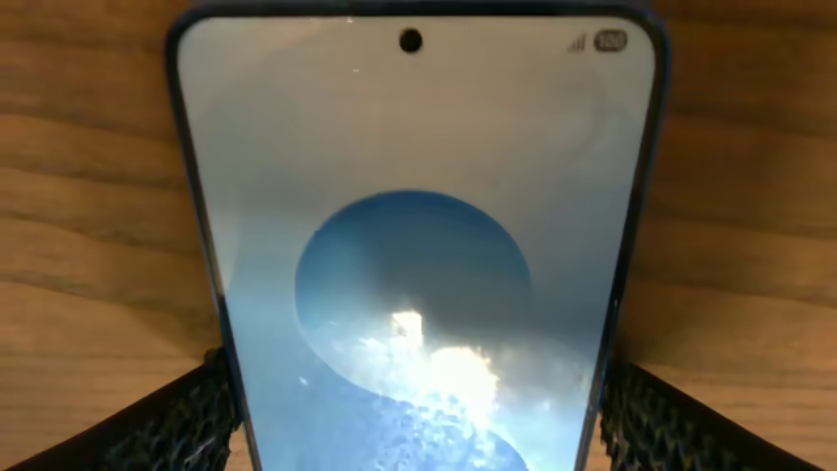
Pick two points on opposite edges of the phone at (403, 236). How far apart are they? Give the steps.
Real span ≈ 7.7 cm
Edge pixels: (202, 236), (633, 236)
Apparent span = 633 − 202 = 431 px
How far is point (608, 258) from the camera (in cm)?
7.7
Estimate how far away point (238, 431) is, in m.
0.101
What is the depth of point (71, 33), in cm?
6.9
